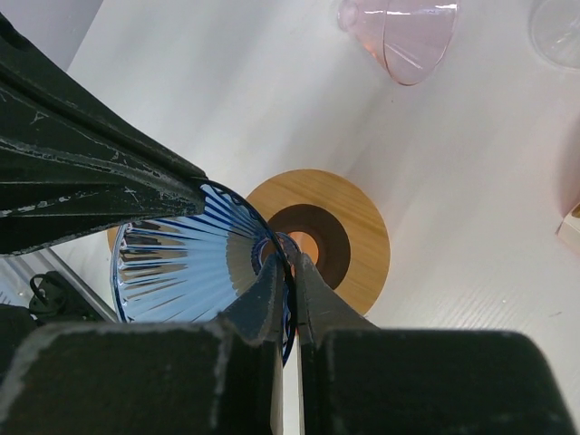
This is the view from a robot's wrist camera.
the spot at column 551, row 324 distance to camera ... 321mm
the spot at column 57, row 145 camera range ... 106mm
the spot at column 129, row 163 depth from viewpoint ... 125mm
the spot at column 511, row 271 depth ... 334mm
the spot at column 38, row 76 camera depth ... 108mm
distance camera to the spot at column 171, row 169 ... 143mm
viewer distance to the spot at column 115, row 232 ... 470mm
